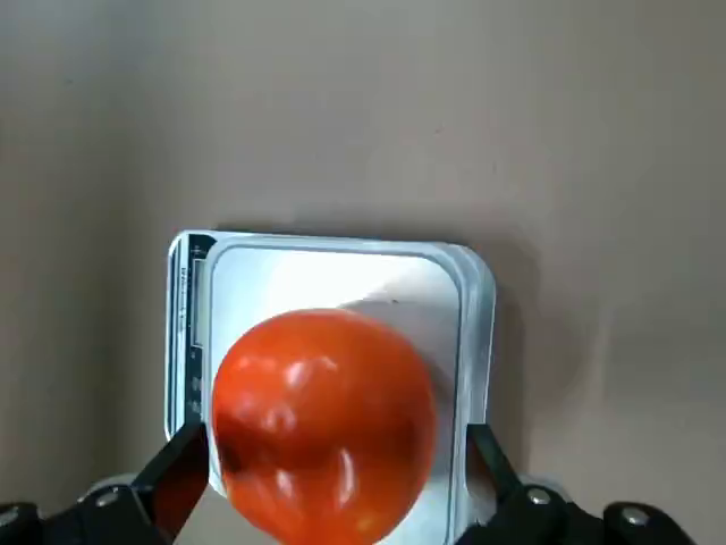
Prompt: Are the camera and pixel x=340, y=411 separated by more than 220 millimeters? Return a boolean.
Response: False

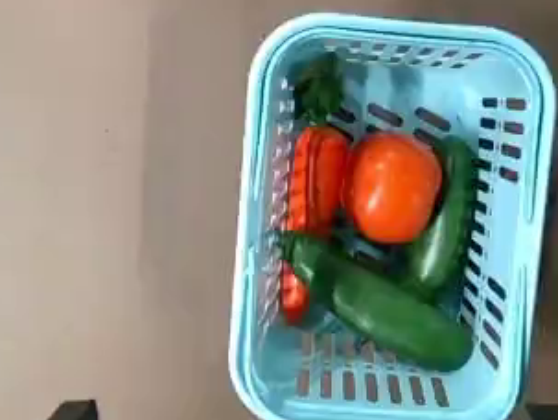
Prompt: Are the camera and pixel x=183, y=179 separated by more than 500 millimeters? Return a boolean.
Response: True

